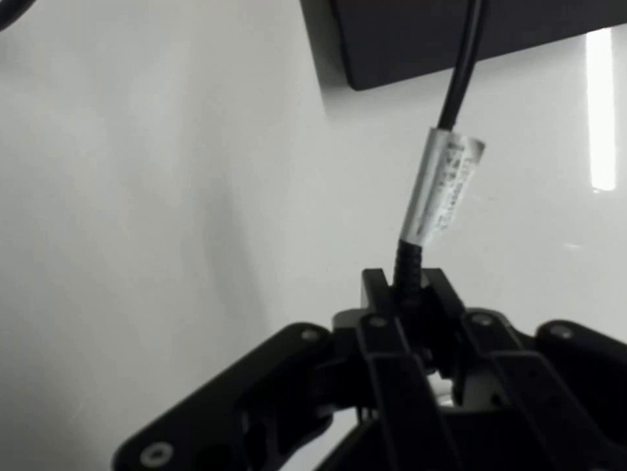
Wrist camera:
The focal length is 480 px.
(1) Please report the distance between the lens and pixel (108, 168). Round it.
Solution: About 26cm
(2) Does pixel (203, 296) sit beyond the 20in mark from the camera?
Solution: No
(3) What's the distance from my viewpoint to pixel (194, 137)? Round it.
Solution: About 25cm
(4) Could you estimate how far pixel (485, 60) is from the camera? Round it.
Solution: About 25cm
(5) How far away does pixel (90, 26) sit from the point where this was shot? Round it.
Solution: About 24cm
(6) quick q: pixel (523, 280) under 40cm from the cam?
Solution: Yes
